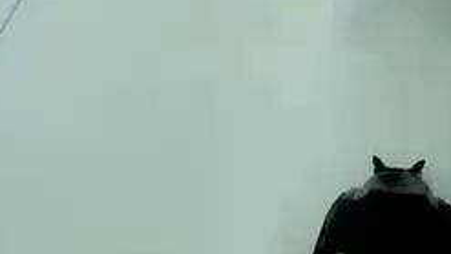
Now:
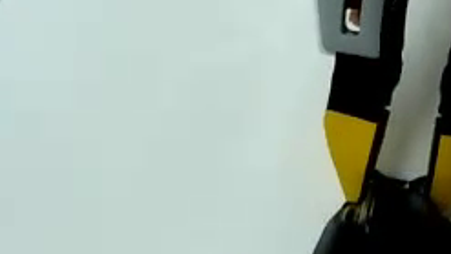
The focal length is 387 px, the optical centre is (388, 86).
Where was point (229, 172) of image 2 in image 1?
[240, 170]
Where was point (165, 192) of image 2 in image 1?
[180, 192]
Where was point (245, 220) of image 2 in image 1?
[257, 213]
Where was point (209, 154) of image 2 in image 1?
[221, 154]
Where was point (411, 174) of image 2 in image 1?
[410, 164]
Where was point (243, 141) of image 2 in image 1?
[253, 141]
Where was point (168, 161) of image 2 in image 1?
[183, 163]
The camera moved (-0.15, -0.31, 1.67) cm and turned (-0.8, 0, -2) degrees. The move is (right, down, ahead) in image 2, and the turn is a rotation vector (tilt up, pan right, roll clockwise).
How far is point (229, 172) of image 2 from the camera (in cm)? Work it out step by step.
Match in image 1: (240, 170)
Lens distortion: too large to triangulate
Depth ≈ 17.6 cm
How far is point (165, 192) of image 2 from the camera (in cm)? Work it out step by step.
Match in image 1: (180, 192)
Lens distortion: too large to triangulate
Depth ≈ 16.8 cm
